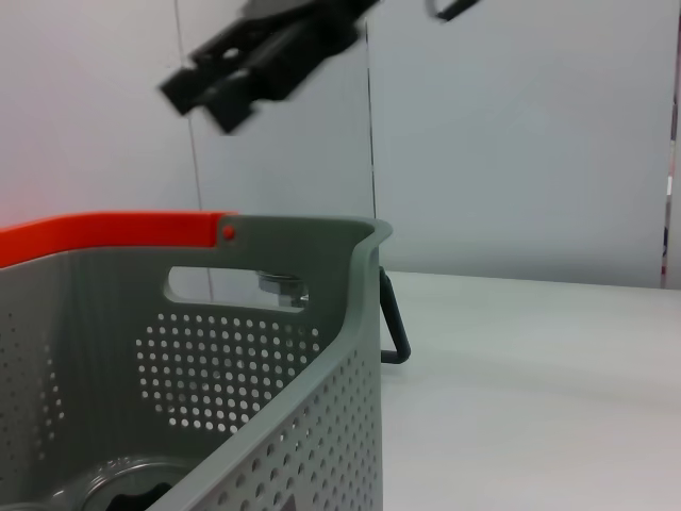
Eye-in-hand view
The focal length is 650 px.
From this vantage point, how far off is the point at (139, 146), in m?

0.535 meters

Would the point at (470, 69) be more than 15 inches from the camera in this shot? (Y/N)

Y

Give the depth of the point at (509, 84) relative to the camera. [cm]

85.2 centimeters

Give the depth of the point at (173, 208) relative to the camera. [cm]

57.6 centimeters

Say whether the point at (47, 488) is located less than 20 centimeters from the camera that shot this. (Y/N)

N

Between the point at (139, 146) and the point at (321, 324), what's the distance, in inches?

9.4 inches

